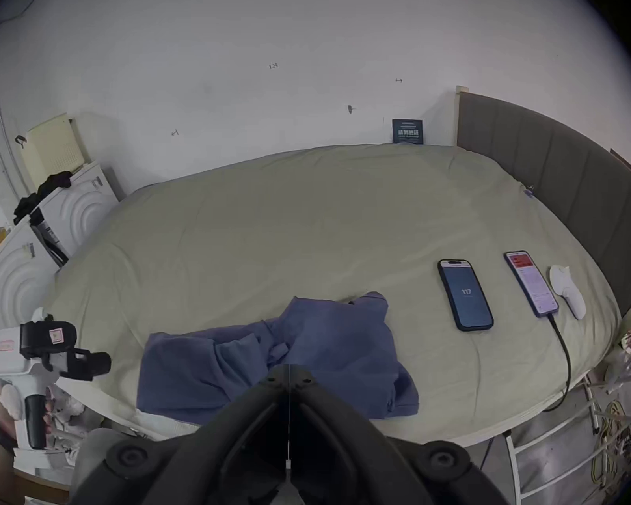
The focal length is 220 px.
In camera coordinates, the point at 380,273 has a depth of 39.2 cm.
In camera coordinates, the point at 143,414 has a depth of 23.7 cm.
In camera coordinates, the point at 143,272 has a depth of 46.4 cm.
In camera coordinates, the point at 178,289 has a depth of 40.5 cm.
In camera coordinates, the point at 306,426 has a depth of 6.7 cm.
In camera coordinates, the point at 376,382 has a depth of 19.5 cm.
